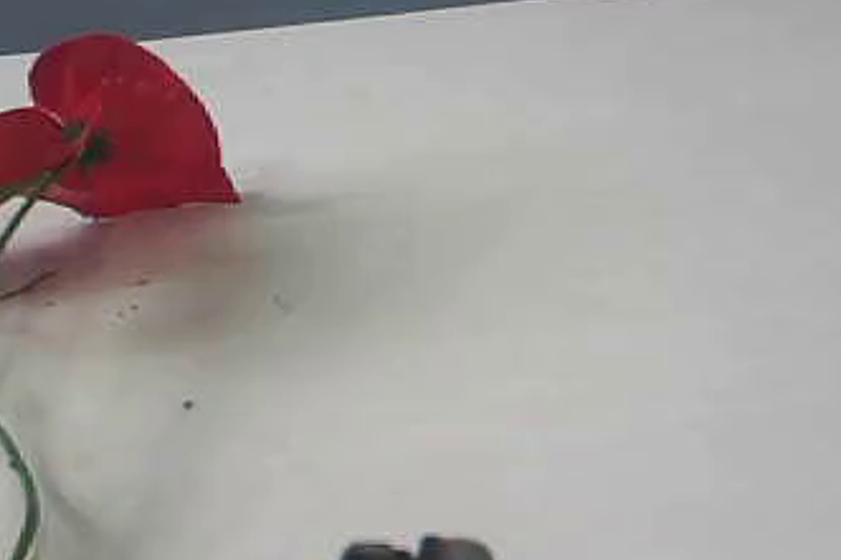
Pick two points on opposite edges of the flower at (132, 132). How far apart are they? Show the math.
Real size ≈ 7.6 cm
Edge pixels: (121, 35), (141, 209)
Size in the image = √((141 - 121)² + (209 - 35)²) = 175 px
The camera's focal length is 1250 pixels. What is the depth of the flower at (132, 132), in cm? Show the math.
Distance = focal length × real size / size in the image = 1250 × 7.6 / 175 = 54.3 cm
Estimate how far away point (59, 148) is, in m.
0.497
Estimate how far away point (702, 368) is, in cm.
43.8
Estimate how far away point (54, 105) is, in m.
0.499
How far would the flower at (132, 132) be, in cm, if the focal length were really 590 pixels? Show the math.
Distance = focal length × real size / size in the image = 590 × 7.6 / 175 = 25.6 cm
